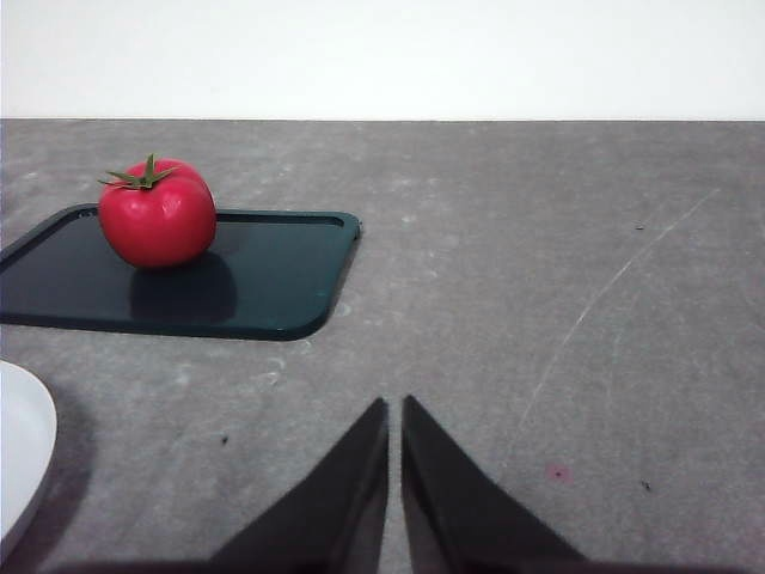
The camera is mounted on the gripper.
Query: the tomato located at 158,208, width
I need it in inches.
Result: about 2.9 in
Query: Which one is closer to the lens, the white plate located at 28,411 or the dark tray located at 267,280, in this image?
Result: the white plate
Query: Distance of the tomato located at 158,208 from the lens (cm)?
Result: about 36.1 cm
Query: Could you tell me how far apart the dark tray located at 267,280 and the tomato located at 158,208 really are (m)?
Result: about 0.085 m
